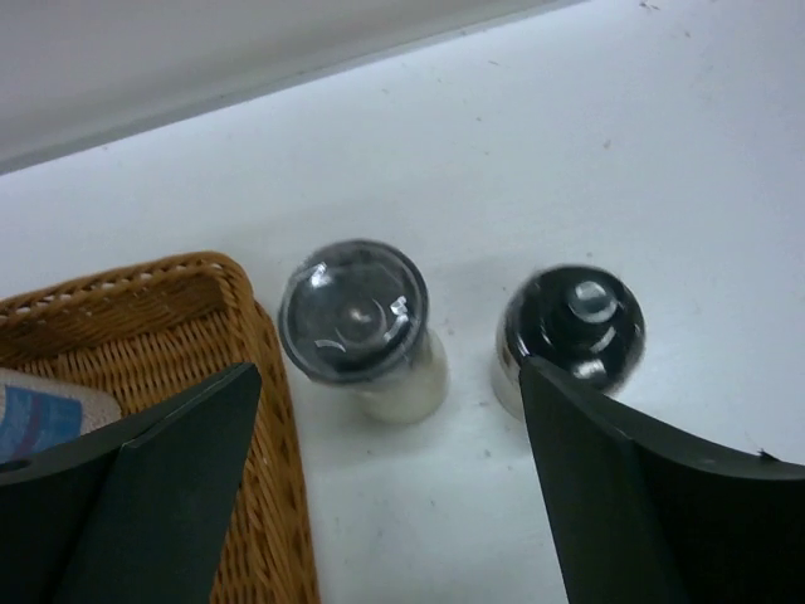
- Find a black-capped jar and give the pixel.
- (572, 325)
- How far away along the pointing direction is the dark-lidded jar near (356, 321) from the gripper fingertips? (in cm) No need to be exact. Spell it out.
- Four centimetres.
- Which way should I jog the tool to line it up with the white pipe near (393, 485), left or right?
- No white pipe visible.
